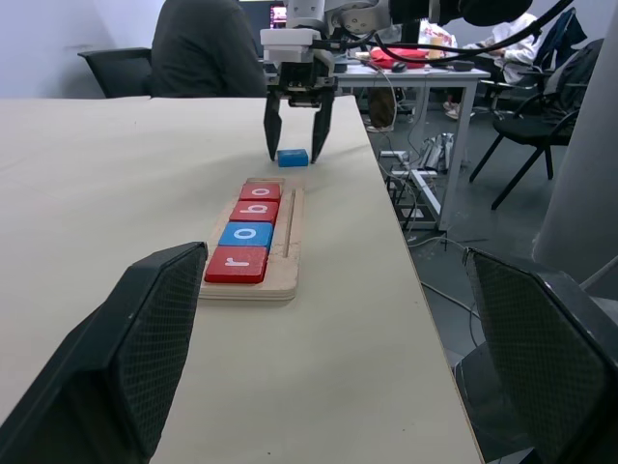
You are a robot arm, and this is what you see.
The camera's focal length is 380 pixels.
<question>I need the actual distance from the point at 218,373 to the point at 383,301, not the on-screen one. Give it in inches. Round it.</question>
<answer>About 4 in</answer>
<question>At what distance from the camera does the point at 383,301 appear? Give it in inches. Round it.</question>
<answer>About 8 in</answer>
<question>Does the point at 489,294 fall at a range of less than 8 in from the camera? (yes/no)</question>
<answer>Yes</answer>
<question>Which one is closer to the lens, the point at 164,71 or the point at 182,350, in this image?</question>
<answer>The point at 182,350</answer>
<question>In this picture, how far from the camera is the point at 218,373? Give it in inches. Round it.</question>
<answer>About 6 in</answer>
